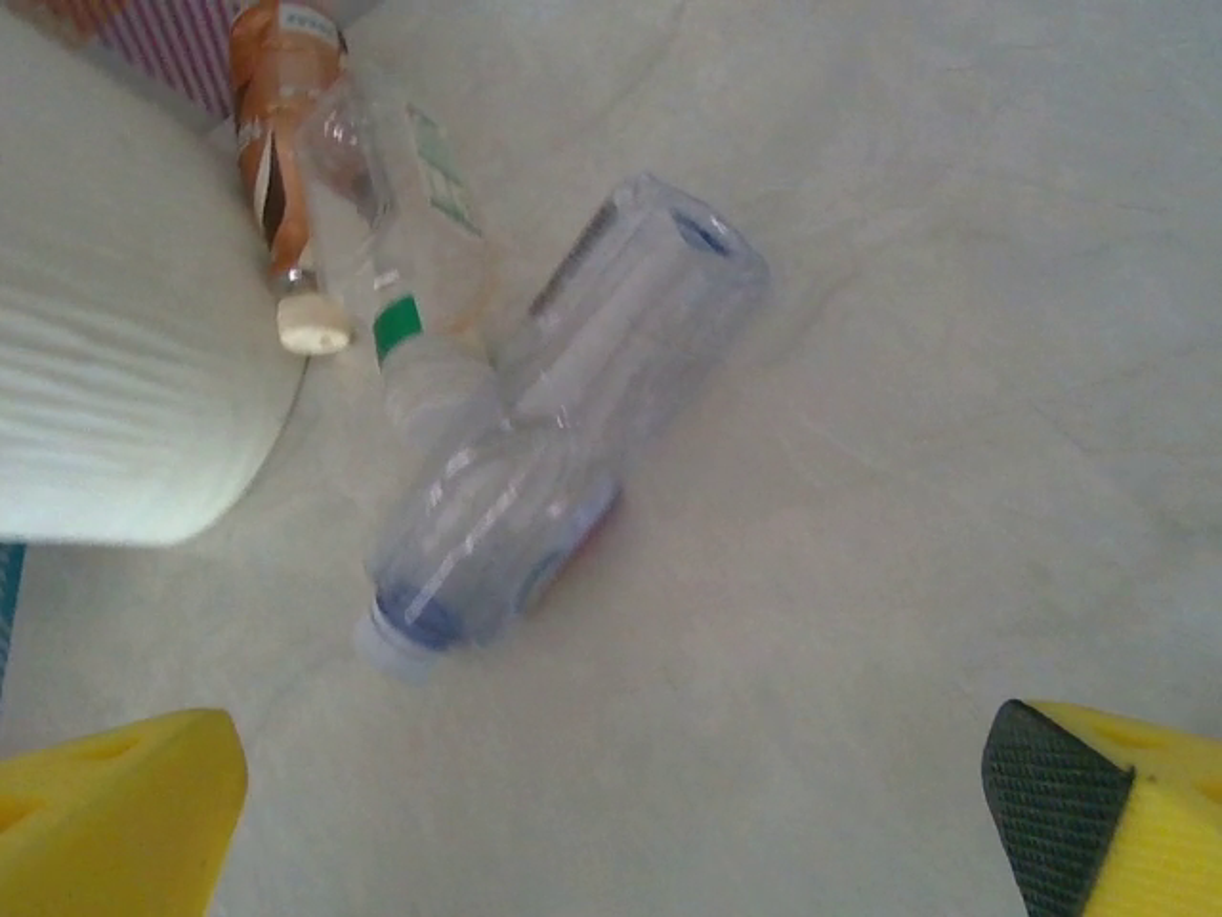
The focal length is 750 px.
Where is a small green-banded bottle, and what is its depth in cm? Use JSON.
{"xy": [394, 325], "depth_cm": 27.0}
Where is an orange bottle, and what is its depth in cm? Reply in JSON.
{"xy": [277, 134], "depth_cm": 33.9}
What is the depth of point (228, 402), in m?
0.350
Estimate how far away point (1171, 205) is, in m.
0.186
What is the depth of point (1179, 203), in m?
0.185
